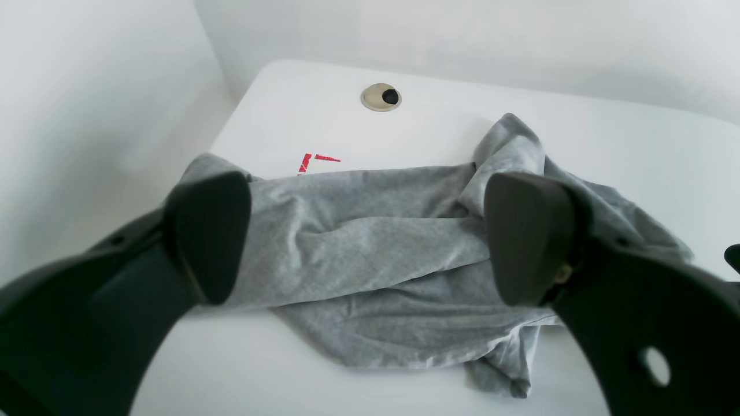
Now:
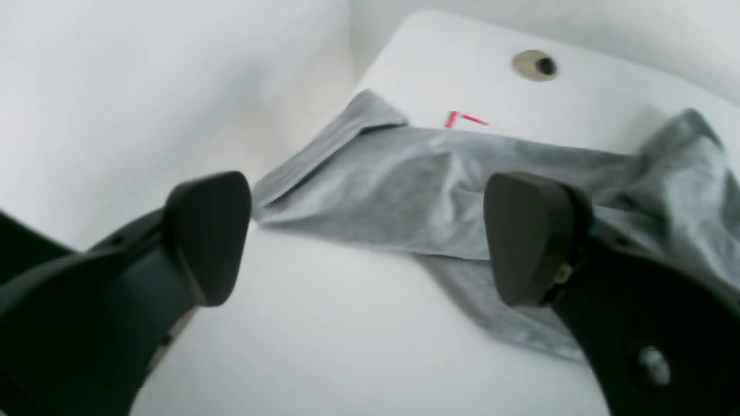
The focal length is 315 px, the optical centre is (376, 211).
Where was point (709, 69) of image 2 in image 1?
[531, 73]
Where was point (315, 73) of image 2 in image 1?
[189, 134]
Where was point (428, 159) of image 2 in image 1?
[273, 210]
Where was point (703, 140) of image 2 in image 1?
[517, 138]
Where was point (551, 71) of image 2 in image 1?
[396, 100]
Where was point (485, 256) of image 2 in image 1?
[337, 293]
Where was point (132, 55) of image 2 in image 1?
out of view
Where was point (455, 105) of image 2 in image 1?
[307, 148]
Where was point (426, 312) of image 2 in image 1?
[287, 364]
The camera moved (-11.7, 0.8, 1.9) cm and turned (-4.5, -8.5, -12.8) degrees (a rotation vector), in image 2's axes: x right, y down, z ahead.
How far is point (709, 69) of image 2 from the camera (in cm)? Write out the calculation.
Match in image 1: (531, 73)
Lens distortion: too large to triangulate
Estimated depth ≈ 52.3 cm
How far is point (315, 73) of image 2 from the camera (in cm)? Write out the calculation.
Match in image 1: (189, 134)
Lens distortion: small
Corrected for the turn = (189, 134) rotated by (4.5, 8.5, 12.8) degrees = (266, 80)
Disparity in x = 266 - 315 = -49 px
Pixels from centre = 266 - 376 = -110 px
Depth = (focal length × move right - pixels from centre × move ahead) / disparity = (315 × (-11.7) - (-110) × 1.9) / (-49) = (-3685.5 - (-209)) / (-49) = -3476.5 / (-49) = 70.9 cm
